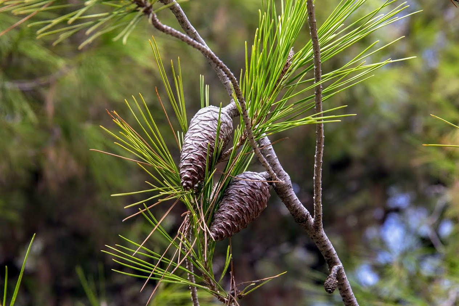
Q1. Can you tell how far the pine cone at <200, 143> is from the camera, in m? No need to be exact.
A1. Approx. 0.58 m.

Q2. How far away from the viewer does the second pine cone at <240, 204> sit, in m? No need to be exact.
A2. Approx. 0.59 m.

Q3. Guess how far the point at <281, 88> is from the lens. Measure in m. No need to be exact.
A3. Approx. 0.59 m.

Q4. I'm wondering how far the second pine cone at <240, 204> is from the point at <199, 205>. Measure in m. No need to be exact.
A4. Approx. 0.04 m.

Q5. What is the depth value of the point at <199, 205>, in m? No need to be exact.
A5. Approx. 0.61 m.

